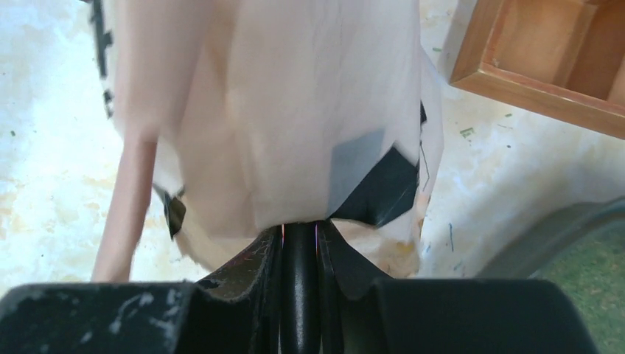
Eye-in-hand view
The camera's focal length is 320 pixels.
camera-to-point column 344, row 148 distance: 0.144 m
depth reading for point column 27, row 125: 0.268 m
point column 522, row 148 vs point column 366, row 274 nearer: point column 366, row 274
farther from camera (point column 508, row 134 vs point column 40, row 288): point column 508, row 134
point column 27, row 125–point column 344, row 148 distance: 0.288 m
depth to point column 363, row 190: 0.144 m
